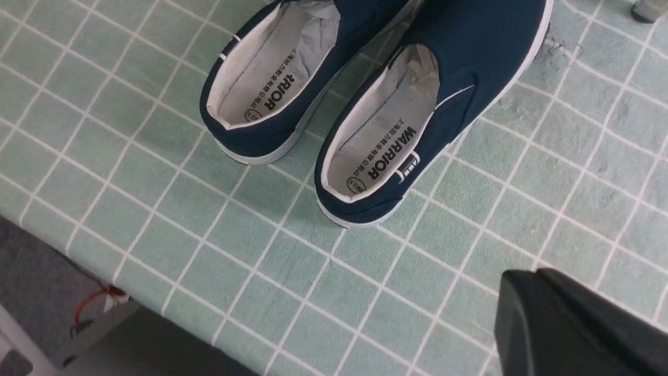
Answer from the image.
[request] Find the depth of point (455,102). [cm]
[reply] 33.0 cm
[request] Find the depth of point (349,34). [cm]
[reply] 34.6 cm
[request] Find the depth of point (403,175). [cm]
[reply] 32.6 cm
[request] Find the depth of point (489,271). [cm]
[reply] 37.4 cm
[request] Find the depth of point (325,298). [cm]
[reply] 37.8 cm
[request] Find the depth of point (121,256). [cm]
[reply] 39.2 cm
